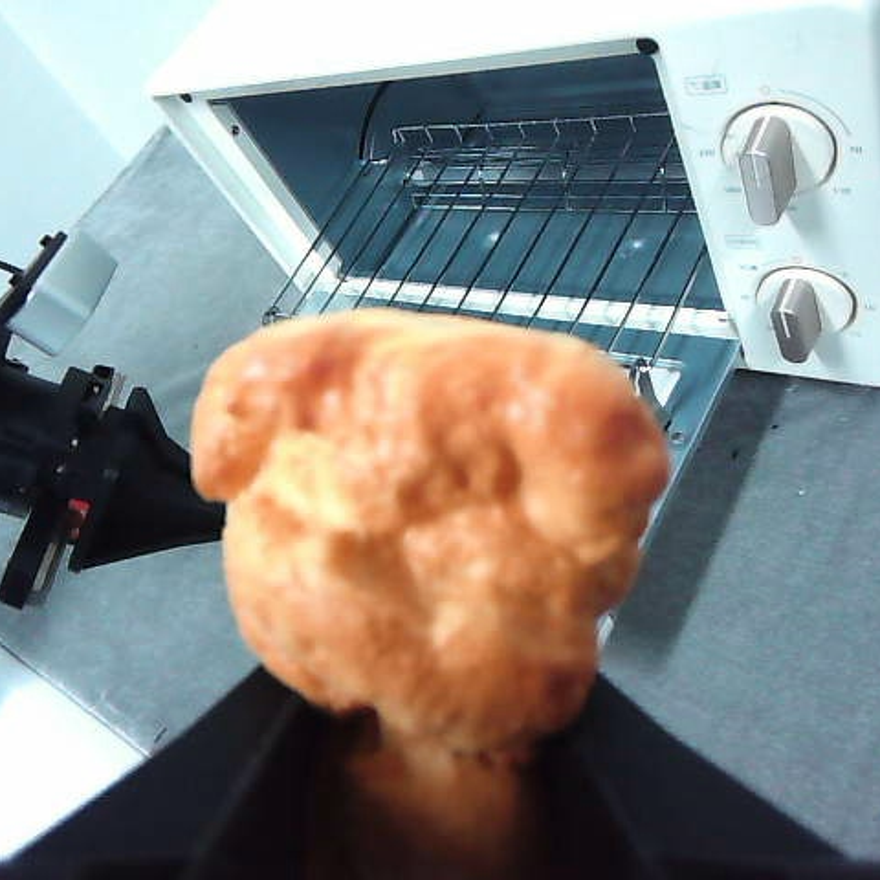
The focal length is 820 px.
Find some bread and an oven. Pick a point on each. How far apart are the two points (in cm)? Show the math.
Bread: at (433, 523), depth: about 7.9 cm
Oven: at (604, 202), depth: about 51.6 cm
Offset across the image: about 19.2 cm
Depth offset = 51.6 - 7.9 = 43.7 cm
Straight-line distance = sqrt(offset across the image^2 + depth offset^2) = sqrt(19.2^2 + 43.7^2) = 47.7 cm
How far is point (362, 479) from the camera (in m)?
0.078
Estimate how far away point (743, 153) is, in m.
0.263
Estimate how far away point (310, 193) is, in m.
0.521
